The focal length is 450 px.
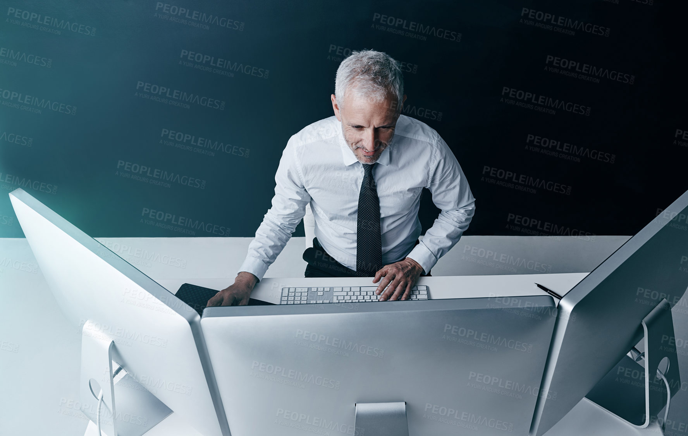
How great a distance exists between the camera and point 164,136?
2.48 m

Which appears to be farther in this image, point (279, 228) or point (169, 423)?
point (279, 228)

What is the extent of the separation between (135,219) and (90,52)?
3.16 feet

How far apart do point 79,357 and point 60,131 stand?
4.07ft

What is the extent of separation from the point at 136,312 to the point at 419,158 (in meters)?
1.10

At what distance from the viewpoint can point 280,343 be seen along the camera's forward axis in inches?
30.3

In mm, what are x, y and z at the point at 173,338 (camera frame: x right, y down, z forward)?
(-290, 204, 764)

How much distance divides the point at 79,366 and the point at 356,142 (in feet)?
5.19

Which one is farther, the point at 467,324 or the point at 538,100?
the point at 538,100

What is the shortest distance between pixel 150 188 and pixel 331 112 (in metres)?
1.15

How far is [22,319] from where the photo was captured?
222cm

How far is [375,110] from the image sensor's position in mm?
1335

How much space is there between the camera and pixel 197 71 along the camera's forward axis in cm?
231

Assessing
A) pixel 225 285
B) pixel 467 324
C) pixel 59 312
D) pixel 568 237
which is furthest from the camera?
pixel 568 237

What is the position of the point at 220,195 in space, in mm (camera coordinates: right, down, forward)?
(-736, -134, 2672)

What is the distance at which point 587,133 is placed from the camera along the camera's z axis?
2.52 metres

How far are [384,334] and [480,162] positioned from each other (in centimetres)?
203

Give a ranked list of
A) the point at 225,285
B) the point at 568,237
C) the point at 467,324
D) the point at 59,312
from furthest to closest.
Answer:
1. the point at 568,237
2. the point at 59,312
3. the point at 225,285
4. the point at 467,324

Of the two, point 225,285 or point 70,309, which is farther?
point 225,285

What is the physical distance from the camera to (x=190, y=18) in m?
2.19

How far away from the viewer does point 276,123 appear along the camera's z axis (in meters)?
2.46

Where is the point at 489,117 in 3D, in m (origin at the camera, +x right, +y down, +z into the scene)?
(0.79, -0.55, 2.44)

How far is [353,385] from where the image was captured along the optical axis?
2.71 feet
